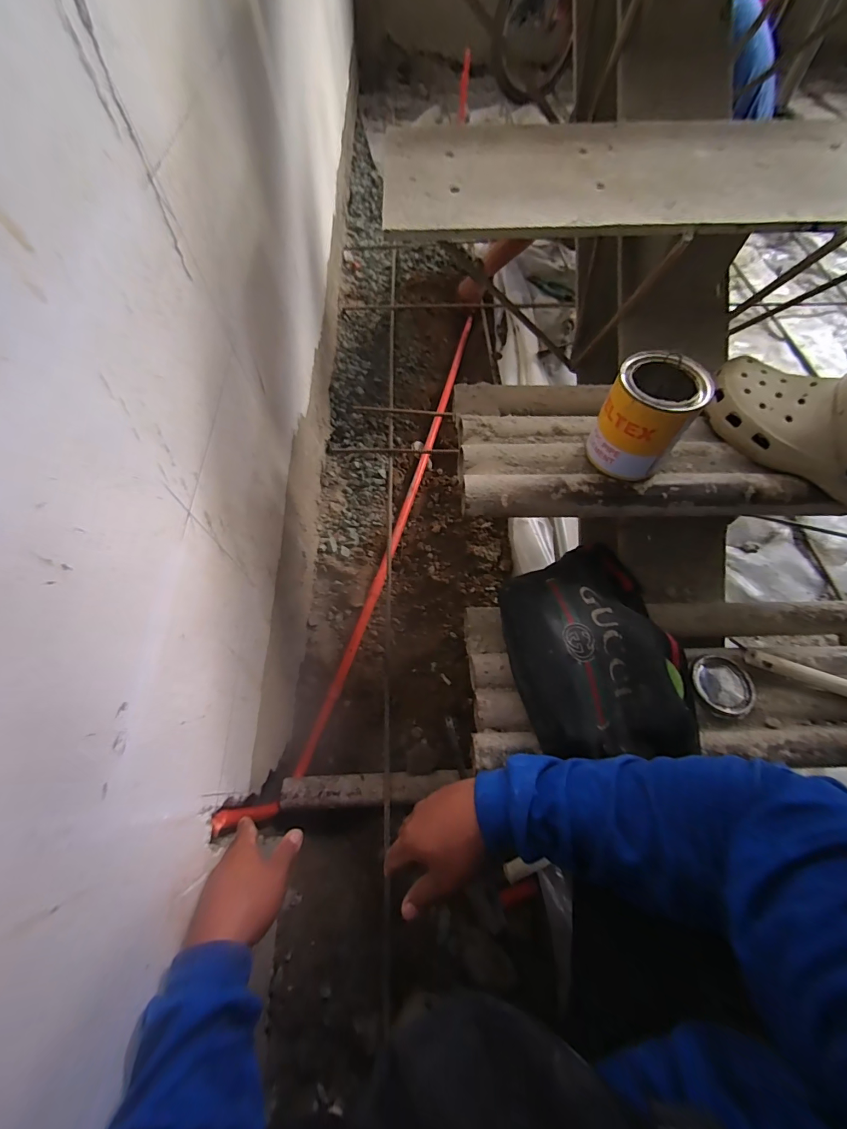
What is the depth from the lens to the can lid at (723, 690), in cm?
49.7
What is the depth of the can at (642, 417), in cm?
42.3
